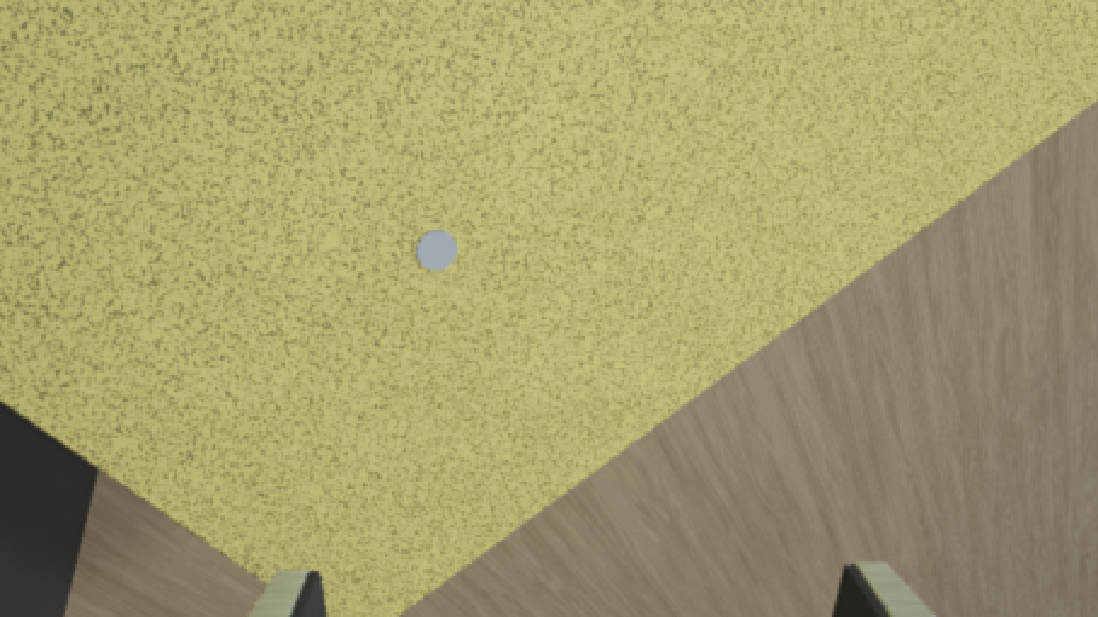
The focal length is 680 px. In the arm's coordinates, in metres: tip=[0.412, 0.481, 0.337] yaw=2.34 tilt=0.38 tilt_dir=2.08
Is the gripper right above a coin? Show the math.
Coin: at (436, 250)
Where the gripper would land: (350, 213)
Offset right in the image ~ 0.039 m
Offset up in the image ~ -0.023 m
Image right, in the arm's axes = (cos(yaw), sin(yaw)) = (cos(2.34), sin(2.34)) = (-0.696, 0.718)
Image up, in the arm's axes = (-sin(yaw), cos(yaw)) = (-0.718, -0.696)
Move = offset right * image right + offset up * image up = 0.039 * (-0.696, 0.718) + (-0.023) * (-0.718, -0.696) = (-0.011, 0.044) m
Goal = tip + move = (0.412, 0.481) + (-0.011, 0.044) = (0.401, 0.525) m
Length of the move = sqrt((-0.011)**2 + 0.044**2) = 0.045 m
Lined up (within 0.02 m)? 0.045 >= 0.02, so no
